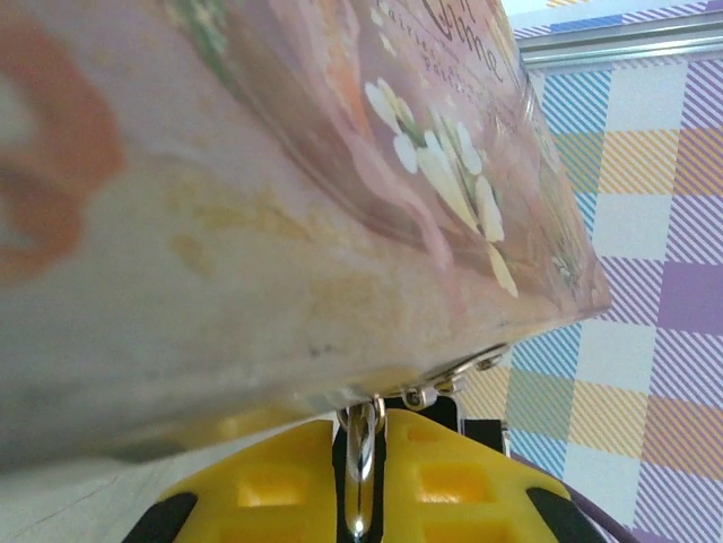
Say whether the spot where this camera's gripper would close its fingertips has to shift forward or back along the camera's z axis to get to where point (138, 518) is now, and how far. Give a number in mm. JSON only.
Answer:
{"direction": "forward", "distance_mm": 107}

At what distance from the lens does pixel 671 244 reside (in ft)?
1.898

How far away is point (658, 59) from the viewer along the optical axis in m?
0.597

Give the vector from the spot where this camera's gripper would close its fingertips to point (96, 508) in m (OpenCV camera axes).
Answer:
(-0.108, 0.062, 0.089)

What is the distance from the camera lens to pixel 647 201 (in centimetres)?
59.5

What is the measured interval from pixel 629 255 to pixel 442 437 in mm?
636

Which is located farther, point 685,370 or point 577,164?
point 577,164

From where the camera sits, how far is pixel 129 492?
0.638 feet

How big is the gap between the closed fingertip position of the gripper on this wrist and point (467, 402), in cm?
64.0

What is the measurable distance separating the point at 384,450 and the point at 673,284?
0.648m

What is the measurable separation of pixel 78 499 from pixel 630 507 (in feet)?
2.160

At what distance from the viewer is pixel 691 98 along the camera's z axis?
1.903 ft

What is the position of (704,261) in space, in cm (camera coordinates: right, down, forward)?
(44.7, -1.4, 56.1)

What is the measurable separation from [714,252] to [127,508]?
2.224ft

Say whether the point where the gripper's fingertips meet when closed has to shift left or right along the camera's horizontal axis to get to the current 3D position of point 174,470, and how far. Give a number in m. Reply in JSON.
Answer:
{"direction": "left", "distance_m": 0.089}

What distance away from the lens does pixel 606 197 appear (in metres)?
0.619

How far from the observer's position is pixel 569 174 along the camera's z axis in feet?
2.117

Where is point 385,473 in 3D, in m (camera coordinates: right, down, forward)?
(0.005, 0.031, 0.068)

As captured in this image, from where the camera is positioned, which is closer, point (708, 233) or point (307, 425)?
point (307, 425)

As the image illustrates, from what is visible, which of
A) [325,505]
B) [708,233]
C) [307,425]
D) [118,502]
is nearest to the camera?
[325,505]

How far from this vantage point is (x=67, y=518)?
0.171 meters

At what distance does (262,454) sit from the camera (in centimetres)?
7.3

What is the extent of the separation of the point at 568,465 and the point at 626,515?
0.086 meters

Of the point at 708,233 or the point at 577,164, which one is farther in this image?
the point at 577,164

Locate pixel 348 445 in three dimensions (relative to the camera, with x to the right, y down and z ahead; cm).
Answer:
(-0.1, 2.9, 7.6)

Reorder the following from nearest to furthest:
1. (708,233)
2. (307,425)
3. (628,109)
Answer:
(307,425) < (708,233) < (628,109)

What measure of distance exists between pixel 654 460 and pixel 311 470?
67.2 cm
